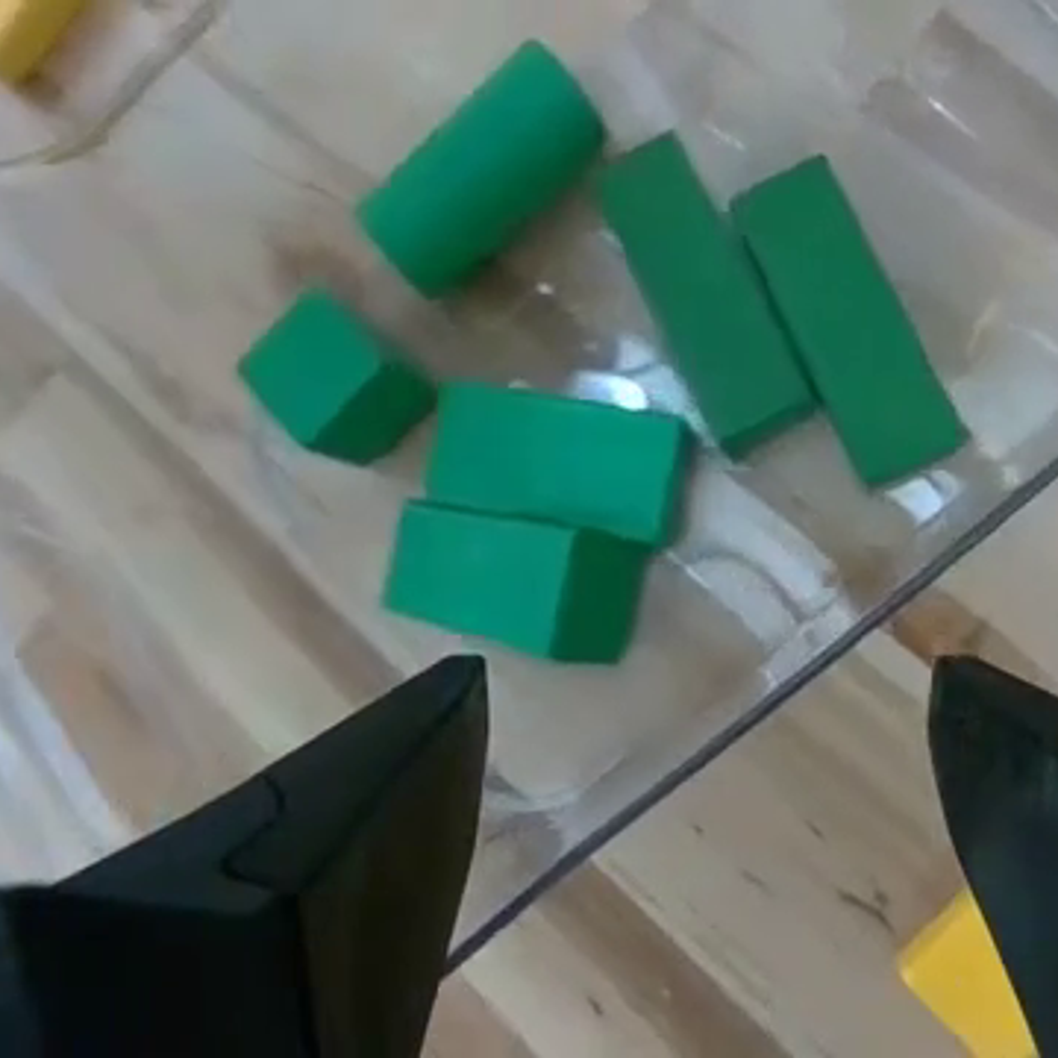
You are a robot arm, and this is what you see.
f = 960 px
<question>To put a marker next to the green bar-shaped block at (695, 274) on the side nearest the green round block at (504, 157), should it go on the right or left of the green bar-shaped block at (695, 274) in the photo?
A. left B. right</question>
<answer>A.</answer>
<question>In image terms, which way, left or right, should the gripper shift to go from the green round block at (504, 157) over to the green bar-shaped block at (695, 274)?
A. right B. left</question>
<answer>A.</answer>
